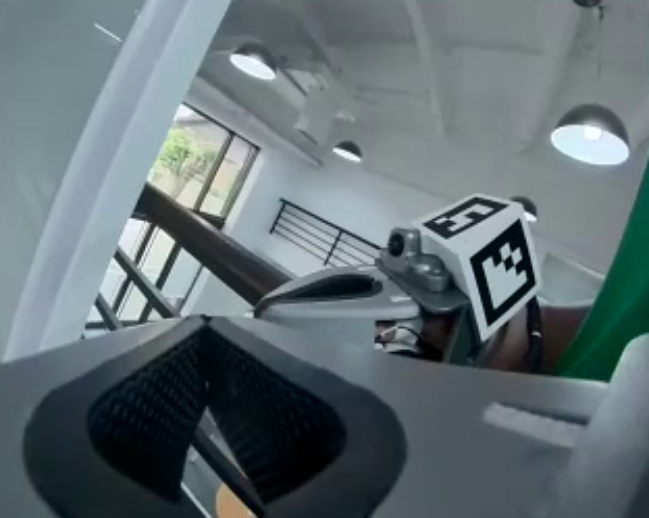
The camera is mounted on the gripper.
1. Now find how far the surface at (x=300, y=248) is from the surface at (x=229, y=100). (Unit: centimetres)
Approx. 341.4 cm.
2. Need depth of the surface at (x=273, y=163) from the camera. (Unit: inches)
Approx. 237.5 in.
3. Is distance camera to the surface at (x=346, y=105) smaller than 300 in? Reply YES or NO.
YES.
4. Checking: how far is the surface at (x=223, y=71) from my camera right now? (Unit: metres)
Approx. 3.745 m.
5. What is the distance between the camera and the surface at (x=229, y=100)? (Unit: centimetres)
Approx. 389.8 cm.
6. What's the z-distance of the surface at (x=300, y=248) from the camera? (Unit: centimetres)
Approx. 655.4 cm.
